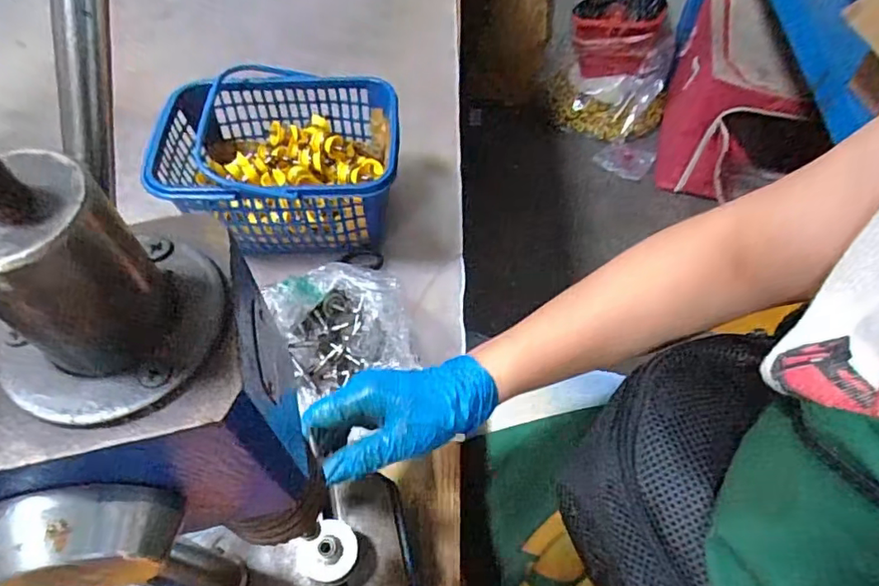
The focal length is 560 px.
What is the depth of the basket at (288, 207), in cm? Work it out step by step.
Edges: (143, 159), (398, 159)
True span ~ 27.4 cm
Span in the image = 398 - 143 = 255 px
Distance from the camera = focal length * true span / span in the image = 560 * 27.4 / 255 = 60.2 cm
